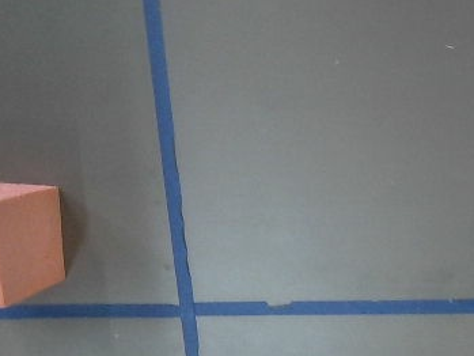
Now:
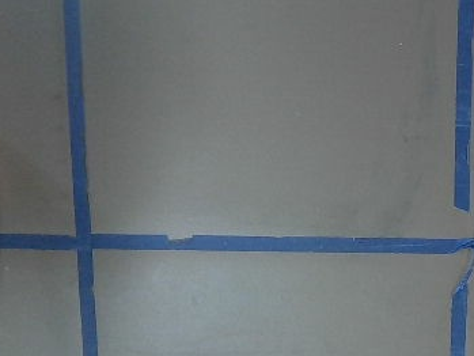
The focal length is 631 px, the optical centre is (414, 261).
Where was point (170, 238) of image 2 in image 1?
[270, 304]
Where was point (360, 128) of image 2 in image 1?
[456, 193]
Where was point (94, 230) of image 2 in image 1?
[196, 299]
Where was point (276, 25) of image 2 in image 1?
[367, 92]
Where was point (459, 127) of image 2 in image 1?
out of view
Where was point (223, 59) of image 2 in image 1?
[315, 128]
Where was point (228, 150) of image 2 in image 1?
[323, 218]
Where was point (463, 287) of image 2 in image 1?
out of view
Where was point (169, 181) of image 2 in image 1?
[266, 250]
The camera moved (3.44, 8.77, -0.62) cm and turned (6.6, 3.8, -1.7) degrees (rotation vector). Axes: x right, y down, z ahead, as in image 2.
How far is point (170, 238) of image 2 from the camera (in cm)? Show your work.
Match in image 1: (270, 304)
Lens distortion: small
Corrected for the turn = (270, 304) rotated by (-6.6, -3.8, 1.7) degrees = (220, 374)
Disparity in y = 374 - 238 = 136 px
Pixels from centre = 374 - 261 = 113 px
Depth = (focal length * move down - pixels from centre * move ahead) / disparity = (631 * 8.77 - 113 * (-0.62)) / 136 = (5533.87 - (-70.06)) / 136 = 5603.93 / 136 = 41.2 cm
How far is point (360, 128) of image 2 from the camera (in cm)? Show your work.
Match in image 1: (456, 193)
Lens distortion: small
Corrected for the turn = (456, 193) rotated by (-6.6, -3.8, 1.7) degrees = (415, 267)
Disparity in y = 267 - 128 = 139 px
Pixels from centre = 267 - 261 = 6 px
Depth = (focal length * move down - pixels from centre * move ahead) / disparity = (631 * 8.77 - 6 * (-0.62)) / 139 = (5533.87 - (-3.72)) / 139 = 5537.59 / 139 = 39.8 cm
